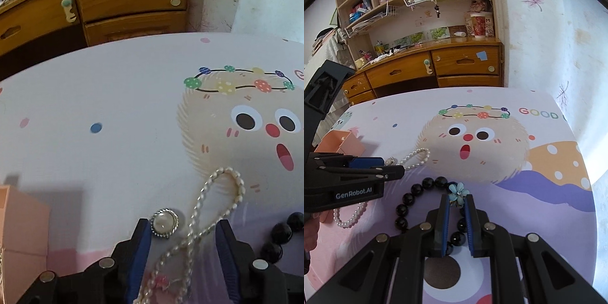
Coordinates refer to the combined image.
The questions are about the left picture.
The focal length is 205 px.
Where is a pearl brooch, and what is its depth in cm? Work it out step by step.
Position in the image: (164, 222)
Endpoints: (154, 213), (173, 232)
Apparent size = √((173 − 154)² + (232 − 213)²) = 27 px
Physical size ≈ 1.8 cm
Depth = focal length × physical size ÷ apparent size = 205 × 1.8 ÷ 27 = 13.7 cm
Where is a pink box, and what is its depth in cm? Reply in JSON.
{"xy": [16, 215], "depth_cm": 8.7}
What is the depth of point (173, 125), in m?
0.162
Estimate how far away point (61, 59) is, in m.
0.200
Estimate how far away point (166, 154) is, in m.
0.151
